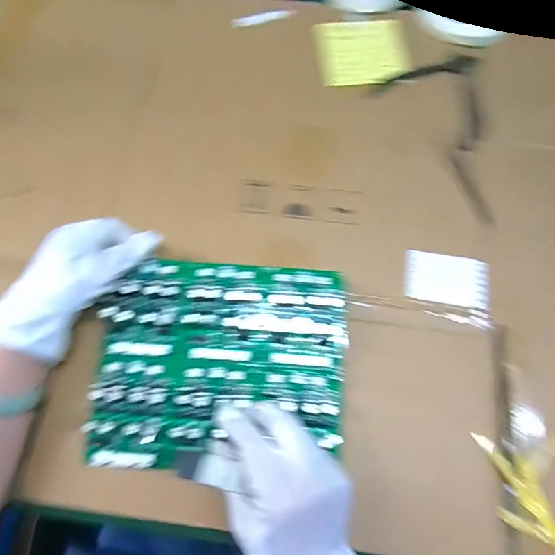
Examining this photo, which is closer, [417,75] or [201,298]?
[201,298]

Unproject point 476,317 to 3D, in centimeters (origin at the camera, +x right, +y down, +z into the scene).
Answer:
(18.7, 3.8, 37.7)

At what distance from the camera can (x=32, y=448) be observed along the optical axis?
0.337 m

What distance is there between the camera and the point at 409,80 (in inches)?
18.90

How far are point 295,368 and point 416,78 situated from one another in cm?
37.7

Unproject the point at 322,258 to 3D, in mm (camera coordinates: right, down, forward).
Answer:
(46, -20, 411)

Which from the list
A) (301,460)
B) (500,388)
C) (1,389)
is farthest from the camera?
(500,388)

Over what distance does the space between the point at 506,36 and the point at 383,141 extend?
0.236 m

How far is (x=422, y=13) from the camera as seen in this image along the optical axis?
51.4 centimetres

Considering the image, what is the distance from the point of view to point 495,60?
1.607 feet

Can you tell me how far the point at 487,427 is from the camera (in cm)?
34.2

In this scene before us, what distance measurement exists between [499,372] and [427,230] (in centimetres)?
14.9

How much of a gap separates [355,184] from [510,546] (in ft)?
1.129

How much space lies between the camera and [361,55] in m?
0.493

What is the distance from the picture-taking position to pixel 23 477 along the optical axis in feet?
1.087

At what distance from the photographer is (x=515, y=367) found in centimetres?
43.3

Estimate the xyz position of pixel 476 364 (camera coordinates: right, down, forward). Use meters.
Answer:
(0.178, 0.078, 0.359)

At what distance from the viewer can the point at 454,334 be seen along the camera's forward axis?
36.8 centimetres

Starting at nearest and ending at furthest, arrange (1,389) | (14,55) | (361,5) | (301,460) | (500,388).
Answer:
(301,460)
(1,389)
(500,388)
(14,55)
(361,5)

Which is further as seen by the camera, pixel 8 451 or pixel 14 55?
pixel 14 55

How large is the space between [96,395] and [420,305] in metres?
0.295

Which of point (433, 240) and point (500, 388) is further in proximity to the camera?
point (433, 240)

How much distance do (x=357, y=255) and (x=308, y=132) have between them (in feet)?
0.530
